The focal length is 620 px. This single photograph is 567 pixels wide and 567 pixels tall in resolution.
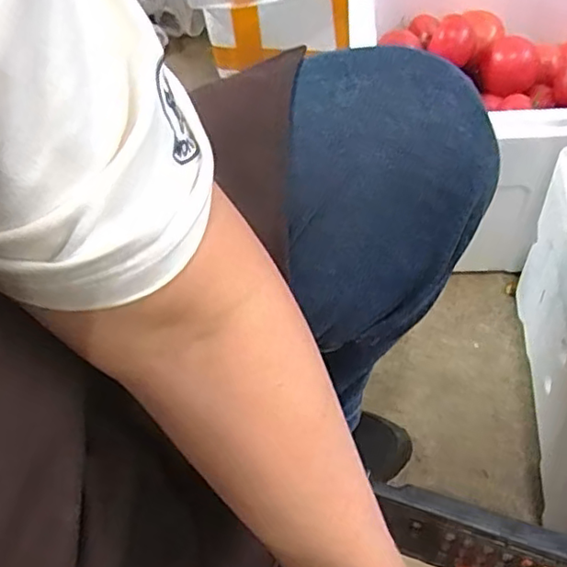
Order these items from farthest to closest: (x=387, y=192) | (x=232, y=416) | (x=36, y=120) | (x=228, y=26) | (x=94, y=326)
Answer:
(x=228, y=26)
(x=387, y=192)
(x=232, y=416)
(x=94, y=326)
(x=36, y=120)

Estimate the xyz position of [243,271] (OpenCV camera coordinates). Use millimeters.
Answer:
(-17, -5, 276)

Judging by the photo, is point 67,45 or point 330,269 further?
point 330,269

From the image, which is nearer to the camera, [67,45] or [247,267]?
[67,45]

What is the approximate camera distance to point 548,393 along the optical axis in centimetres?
66.8

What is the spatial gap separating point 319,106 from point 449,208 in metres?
0.089

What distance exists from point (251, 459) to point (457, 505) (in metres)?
0.220

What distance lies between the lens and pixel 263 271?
0.290 metres

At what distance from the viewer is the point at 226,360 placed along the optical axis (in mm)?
283

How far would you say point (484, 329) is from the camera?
78.8 cm

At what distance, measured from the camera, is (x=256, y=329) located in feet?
0.917

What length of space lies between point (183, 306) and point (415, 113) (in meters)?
0.162

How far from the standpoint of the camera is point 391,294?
0.347 m

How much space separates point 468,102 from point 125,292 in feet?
0.688

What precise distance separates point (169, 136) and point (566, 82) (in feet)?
2.355

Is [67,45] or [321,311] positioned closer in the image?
[67,45]

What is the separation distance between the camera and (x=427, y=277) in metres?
0.346

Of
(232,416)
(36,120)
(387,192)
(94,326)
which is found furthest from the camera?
(387,192)

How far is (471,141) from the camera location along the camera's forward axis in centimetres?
33.5

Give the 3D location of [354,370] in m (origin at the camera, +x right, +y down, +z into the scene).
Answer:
(0.052, 0.064, 0.448)

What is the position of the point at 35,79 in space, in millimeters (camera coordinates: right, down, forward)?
(-68, -56, 178)

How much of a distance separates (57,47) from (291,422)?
187 mm

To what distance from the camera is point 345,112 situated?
1.094 ft
